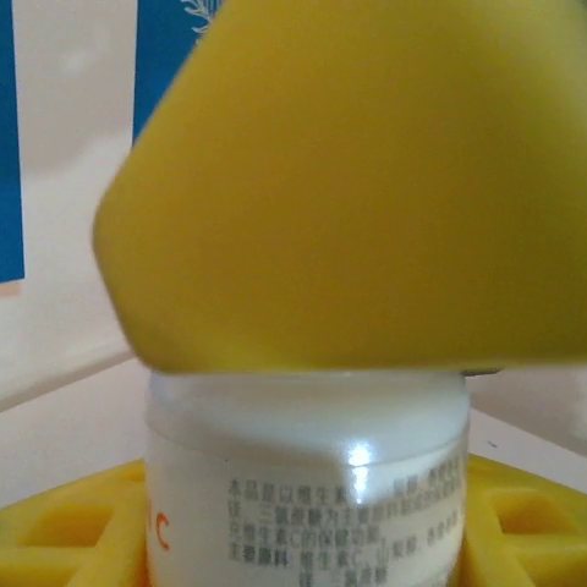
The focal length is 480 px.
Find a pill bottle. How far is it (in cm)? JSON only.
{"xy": [306, 479], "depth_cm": 5.1}
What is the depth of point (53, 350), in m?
0.525
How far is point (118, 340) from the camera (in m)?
0.599
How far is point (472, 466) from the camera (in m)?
0.077
